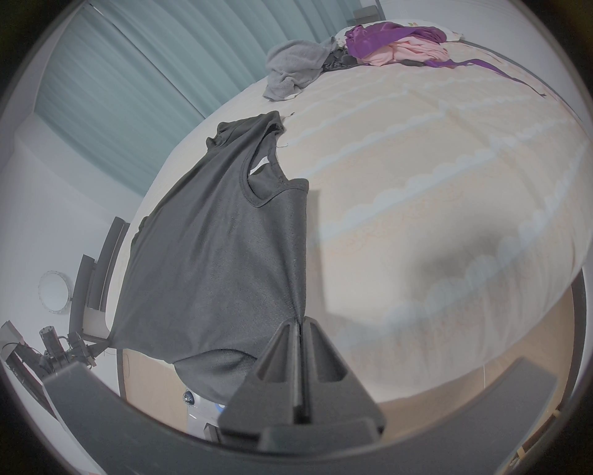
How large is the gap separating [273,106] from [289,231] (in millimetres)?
360

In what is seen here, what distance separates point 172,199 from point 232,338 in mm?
369

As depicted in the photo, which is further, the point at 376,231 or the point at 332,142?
the point at 332,142

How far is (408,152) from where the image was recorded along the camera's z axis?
115mm

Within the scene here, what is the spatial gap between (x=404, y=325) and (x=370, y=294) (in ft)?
0.092

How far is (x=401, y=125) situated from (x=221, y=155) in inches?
11.43

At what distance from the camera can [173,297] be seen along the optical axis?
0.172 m

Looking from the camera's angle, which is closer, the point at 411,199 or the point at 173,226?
the point at 411,199

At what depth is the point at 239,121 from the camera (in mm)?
301

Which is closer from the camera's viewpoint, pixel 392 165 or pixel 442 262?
pixel 442 262

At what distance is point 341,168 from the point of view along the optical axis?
142 millimetres

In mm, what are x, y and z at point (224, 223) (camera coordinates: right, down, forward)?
(-84, -17, 178)

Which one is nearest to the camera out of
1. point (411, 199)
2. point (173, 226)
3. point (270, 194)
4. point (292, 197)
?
point (411, 199)

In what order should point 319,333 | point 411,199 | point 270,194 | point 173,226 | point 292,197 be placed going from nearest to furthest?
point 319,333, point 411,199, point 292,197, point 270,194, point 173,226

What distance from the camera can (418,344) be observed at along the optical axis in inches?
2.66

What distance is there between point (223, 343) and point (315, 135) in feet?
0.813

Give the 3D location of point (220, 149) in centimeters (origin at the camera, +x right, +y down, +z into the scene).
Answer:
(-16.4, -19.1, 30.0)

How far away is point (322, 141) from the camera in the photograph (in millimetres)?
172

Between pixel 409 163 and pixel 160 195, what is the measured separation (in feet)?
2.266

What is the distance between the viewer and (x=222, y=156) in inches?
10.25

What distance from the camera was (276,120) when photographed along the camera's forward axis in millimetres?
231

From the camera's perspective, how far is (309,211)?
0.450 ft

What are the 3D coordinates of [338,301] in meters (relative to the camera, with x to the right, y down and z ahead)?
(0.027, 0.041, 0.098)
